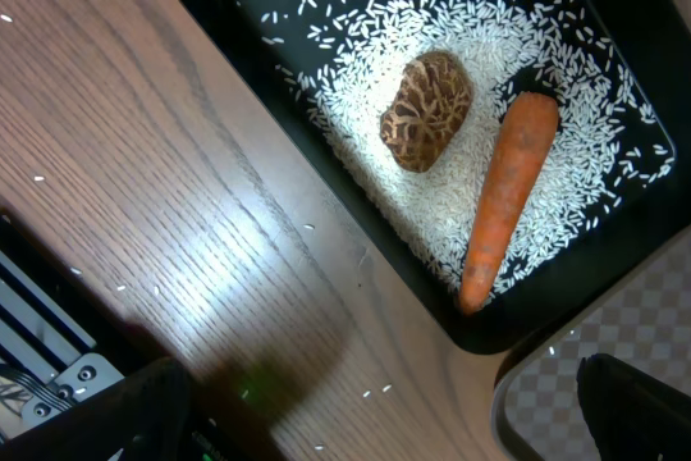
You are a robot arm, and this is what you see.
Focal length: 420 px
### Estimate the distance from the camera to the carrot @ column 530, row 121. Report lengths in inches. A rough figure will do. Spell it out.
Nine inches

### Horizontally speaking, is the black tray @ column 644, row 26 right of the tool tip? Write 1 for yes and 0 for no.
1

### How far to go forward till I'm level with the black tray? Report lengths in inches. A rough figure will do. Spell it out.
Seven inches

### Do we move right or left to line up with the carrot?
Right

